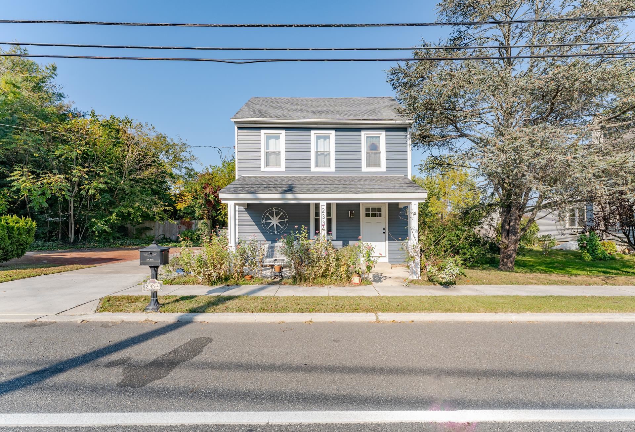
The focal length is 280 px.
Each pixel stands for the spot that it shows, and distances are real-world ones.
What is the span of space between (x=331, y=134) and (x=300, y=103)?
307 cm

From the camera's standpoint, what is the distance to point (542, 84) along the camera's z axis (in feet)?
27.1

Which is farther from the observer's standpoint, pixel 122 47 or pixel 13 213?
pixel 13 213

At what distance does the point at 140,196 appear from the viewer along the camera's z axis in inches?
840

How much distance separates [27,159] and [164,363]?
2283cm

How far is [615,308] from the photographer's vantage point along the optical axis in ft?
19.1

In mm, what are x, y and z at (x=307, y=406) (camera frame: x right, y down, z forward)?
(-104, 1899, 2779)

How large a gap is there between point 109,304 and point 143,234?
66.3ft

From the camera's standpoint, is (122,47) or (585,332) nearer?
(585,332)

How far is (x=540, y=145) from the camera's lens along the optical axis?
7.92 meters

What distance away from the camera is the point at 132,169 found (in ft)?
70.8

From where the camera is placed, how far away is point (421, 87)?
394 inches

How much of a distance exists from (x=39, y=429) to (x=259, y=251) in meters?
6.48

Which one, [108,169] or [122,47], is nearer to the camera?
[122,47]

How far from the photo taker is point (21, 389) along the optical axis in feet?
10.0

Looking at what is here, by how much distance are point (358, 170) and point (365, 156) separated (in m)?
0.66

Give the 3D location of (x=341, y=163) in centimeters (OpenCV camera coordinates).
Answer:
(99, -219, 1153)

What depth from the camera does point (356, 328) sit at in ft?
16.2

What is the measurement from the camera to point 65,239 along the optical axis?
65.7ft

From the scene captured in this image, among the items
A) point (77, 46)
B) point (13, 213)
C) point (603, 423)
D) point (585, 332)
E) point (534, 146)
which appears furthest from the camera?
point (13, 213)

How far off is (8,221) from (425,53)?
16.1 m

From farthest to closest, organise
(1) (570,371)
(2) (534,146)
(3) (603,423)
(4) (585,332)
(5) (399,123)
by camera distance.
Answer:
(5) (399,123)
(2) (534,146)
(4) (585,332)
(1) (570,371)
(3) (603,423)

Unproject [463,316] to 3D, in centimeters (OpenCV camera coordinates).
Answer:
(284, 196, 542)
